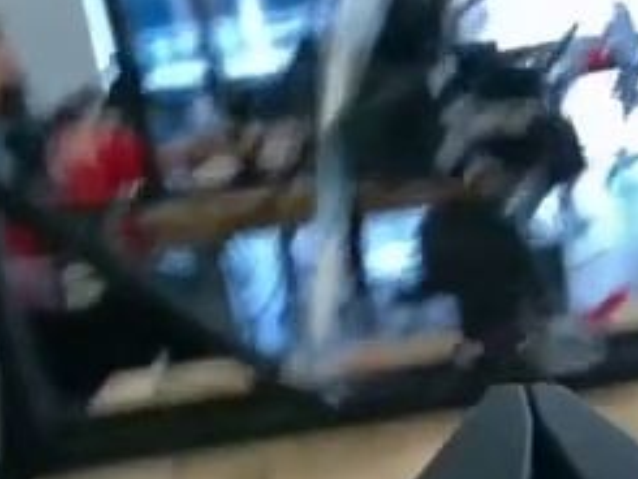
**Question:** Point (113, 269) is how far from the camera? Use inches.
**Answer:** ~24.7 inches

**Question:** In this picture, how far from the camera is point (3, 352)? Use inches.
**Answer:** ~25.0 inches

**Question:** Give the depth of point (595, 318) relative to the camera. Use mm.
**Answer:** ~645 millimetres

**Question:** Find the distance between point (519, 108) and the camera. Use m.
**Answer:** ~0.468 metres

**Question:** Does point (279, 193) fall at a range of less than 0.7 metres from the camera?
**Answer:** No

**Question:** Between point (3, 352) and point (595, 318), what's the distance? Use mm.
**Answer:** ~436 millimetres

